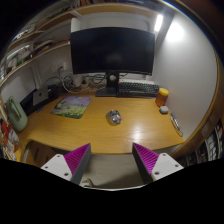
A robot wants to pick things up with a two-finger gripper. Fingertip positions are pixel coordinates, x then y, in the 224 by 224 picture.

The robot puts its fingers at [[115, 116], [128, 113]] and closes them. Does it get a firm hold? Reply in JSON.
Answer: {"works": false, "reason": "finger_hits_object"}

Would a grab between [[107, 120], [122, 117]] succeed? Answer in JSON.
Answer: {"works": true}

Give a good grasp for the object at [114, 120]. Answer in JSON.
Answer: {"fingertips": [[108, 122], [121, 114]]}

